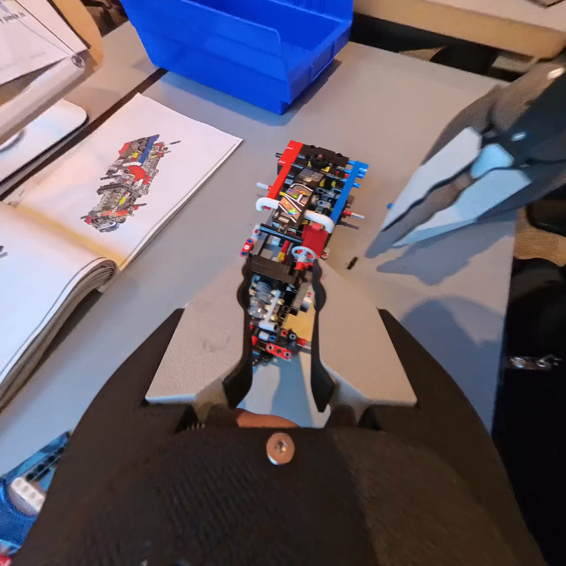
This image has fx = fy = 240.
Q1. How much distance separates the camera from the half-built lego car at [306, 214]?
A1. 0.219 m

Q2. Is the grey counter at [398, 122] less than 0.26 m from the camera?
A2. no

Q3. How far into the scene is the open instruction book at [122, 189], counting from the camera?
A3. 0.302 m

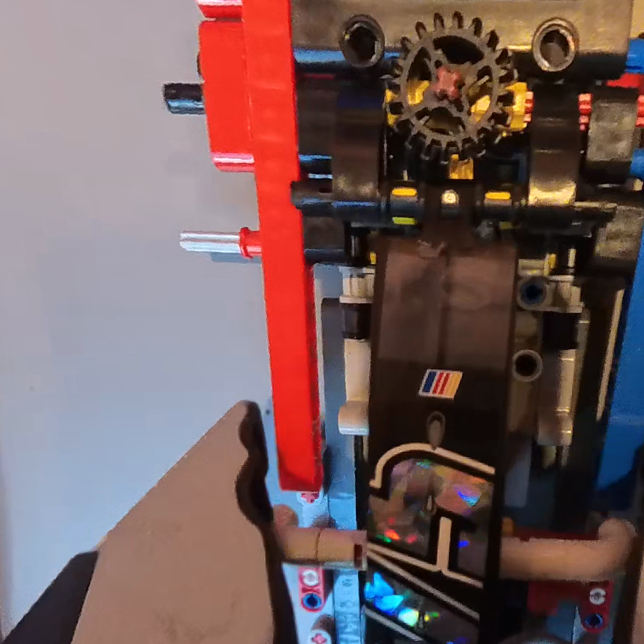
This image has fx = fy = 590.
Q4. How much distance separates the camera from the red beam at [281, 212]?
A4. 0.120 m

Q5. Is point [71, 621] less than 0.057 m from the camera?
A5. no

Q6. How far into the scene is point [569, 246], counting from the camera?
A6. 0.108 m

